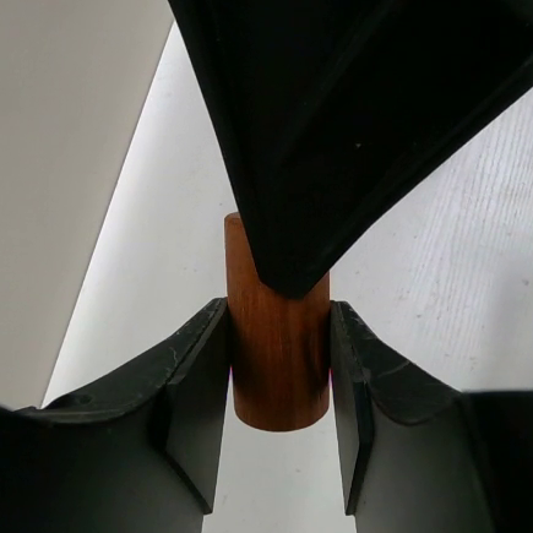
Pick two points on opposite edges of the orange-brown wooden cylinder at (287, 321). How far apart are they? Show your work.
Physical size ~ 2.6 cm
Edges: (233, 324), (326, 319)
Size in pixels = sqrt((326 - 233)**2 + (324 - 319)**2) = 93 px
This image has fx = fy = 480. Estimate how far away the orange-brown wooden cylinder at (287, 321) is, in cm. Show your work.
Distance = focal length * physical size / size in pixels = 480 * 2.6 / 93 = 13.4 cm
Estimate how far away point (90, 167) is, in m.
0.528
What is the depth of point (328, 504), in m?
0.382
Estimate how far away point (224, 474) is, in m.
0.429
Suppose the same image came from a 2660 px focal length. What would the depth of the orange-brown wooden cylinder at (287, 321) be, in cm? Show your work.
Distance = focal length * physical size / size in pixels = 2660 * 2.6 / 93 = 74.4 cm
